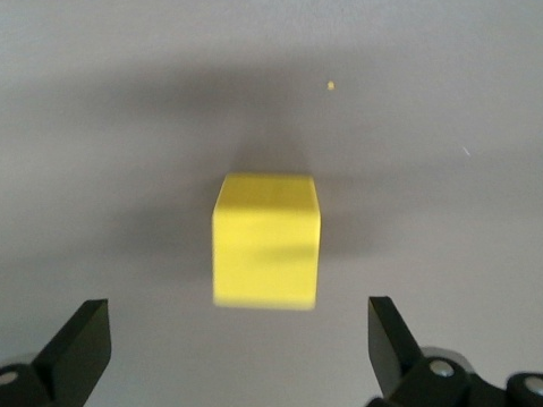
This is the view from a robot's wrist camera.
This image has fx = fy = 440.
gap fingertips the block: 4.4 centimeters
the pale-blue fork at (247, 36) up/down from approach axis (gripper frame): no pale-blue fork in view
